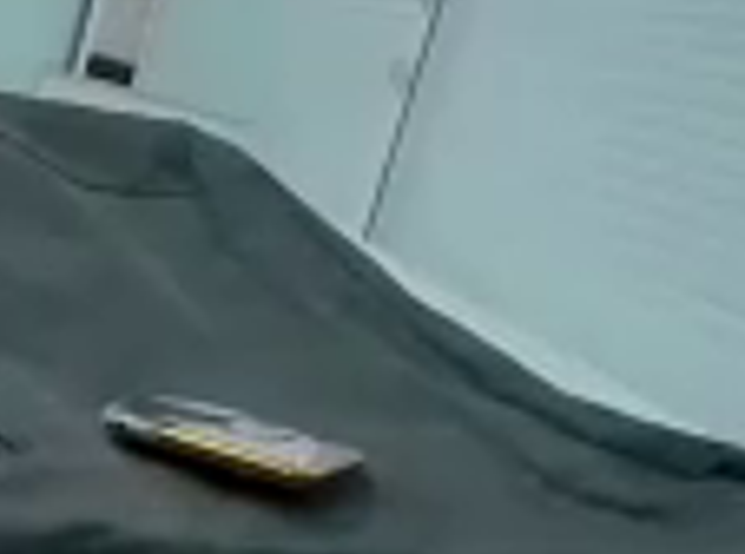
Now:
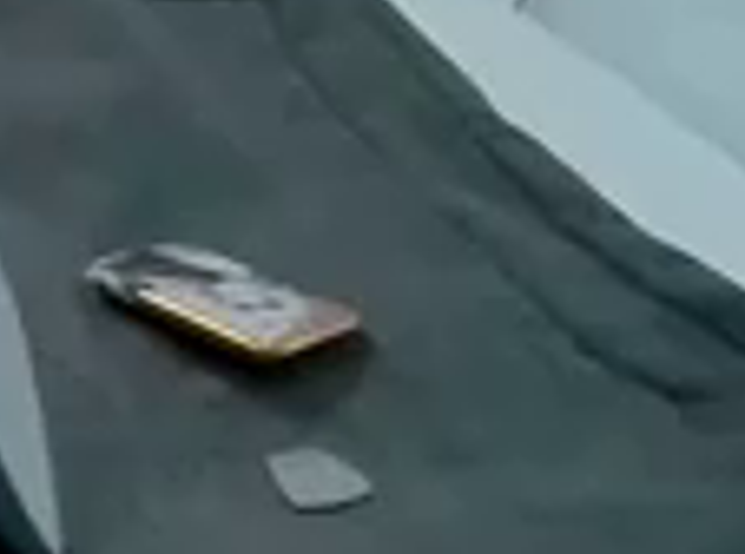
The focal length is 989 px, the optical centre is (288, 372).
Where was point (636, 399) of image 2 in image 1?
[601, 517]
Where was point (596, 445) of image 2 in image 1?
[586, 549]
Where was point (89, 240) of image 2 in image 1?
[89, 390]
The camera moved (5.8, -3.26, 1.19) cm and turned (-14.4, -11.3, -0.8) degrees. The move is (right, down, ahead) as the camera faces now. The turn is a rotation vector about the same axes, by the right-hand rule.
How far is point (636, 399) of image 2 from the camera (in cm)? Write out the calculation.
Same point in image 1: (601, 517)
Lens distortion: too large to triangulate
Depth by eye ≈ 25.9 cm
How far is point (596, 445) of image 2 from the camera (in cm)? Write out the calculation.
Same point in image 1: (586, 549)
Lens distortion: too large to triangulate
Depth by eye ≈ 23.7 cm
